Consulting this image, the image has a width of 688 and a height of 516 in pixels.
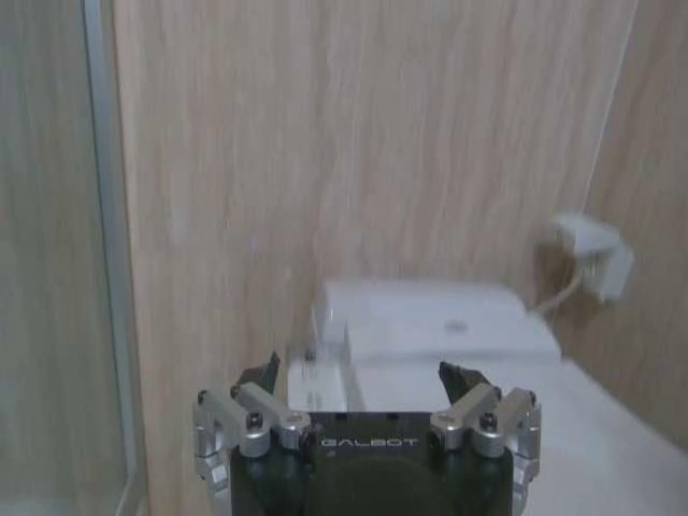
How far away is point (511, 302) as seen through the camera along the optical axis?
67.8 centimetres

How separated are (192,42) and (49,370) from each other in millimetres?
461

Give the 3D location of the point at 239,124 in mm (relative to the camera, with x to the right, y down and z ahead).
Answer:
(-204, -195, 655)

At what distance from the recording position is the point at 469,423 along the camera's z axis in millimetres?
137

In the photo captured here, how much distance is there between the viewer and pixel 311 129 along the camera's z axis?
26.95 inches

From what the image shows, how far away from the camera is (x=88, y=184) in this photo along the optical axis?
581mm

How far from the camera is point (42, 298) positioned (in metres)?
0.503

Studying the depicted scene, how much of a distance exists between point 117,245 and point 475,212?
74.8cm

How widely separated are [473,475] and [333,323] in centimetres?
46.3

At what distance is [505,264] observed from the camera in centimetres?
86.7

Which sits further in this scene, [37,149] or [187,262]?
[187,262]

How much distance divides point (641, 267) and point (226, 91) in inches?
34.77

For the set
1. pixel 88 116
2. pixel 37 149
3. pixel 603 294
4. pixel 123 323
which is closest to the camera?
pixel 37 149

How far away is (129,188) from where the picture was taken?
644 mm

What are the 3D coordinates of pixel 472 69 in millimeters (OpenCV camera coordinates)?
(258, -300, 722)

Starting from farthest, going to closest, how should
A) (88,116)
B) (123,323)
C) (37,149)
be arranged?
(123,323) > (88,116) > (37,149)

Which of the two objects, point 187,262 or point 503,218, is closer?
point 187,262

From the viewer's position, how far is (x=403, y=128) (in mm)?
725

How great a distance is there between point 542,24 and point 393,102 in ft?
1.120

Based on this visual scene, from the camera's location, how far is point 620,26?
2.504 ft

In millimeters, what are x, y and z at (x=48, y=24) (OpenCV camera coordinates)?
(-424, -254, 496)

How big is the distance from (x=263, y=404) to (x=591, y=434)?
49.3cm

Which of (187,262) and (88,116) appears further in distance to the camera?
(187,262)
